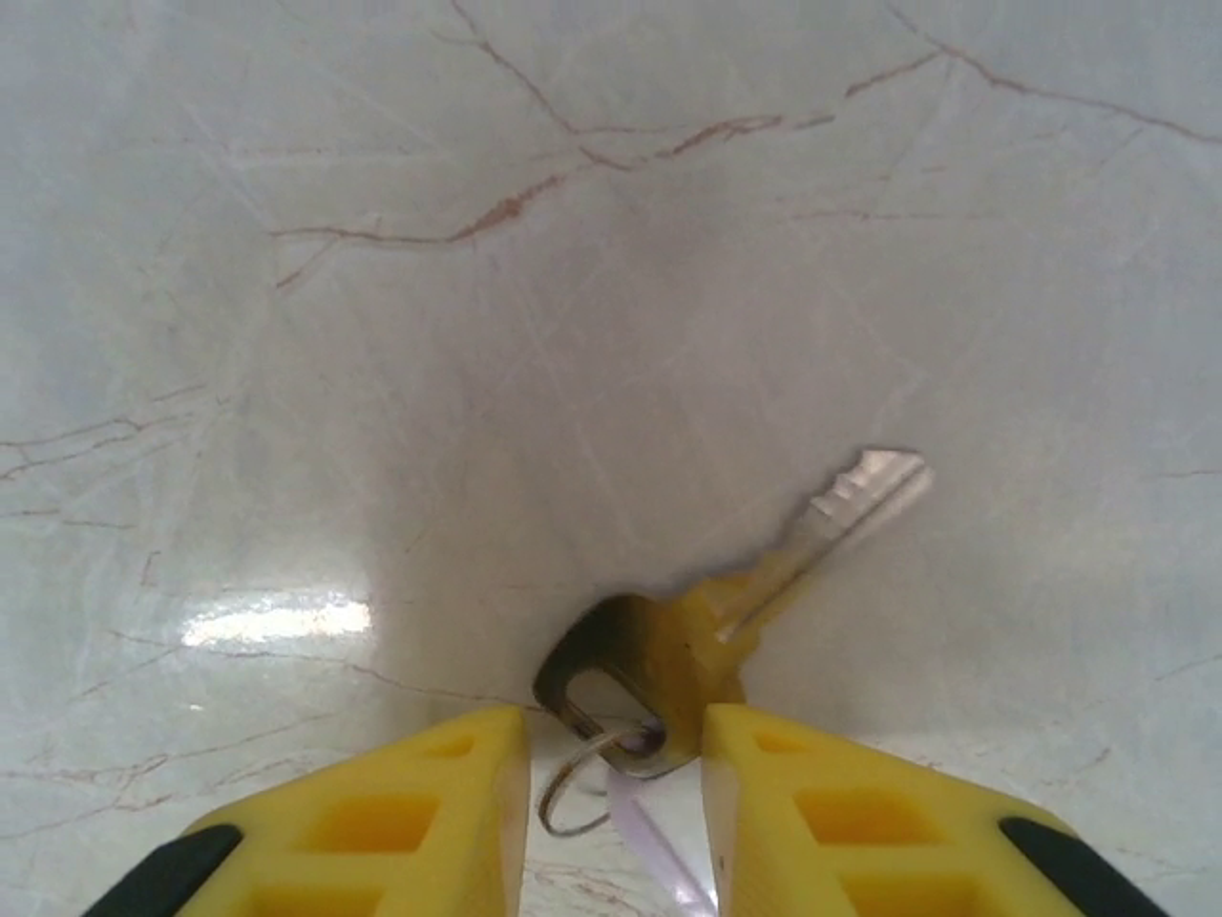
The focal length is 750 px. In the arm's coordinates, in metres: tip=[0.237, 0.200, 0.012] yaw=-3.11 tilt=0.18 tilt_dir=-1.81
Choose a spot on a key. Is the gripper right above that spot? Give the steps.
Key: at (764, 589)
Going straight down, the gripper lands at: (612, 729)
Offset right in the picture ≈ 0.019 m
Offset up in the picture ≈ 0.018 m
Picture right, in the arm's axes = (cos(yaw), sin(yaw)) = (cos(-3.11), sin(-3.11)) = (-1.000, -0.032)
Picture up, in the arm's axes = (-sin(yaw), cos(yaw)) = (0.032, -1.000)
Move = offset right * picture right + offset up * picture up = 0.019 * (-1.000, -0.032) + 0.018 * (0.032, -1.000) = (-0.018, -0.019) m
Goal = tip + move = (0.237, 0.200) + (-0.018, -0.019) = (0.219, 0.181) m
Distance to move = sqrt((-0.018)^2 + (-0.019)^2) = 0.026 m
Lined up (within 0.02 m)? 0.026 >= 0.02, so no
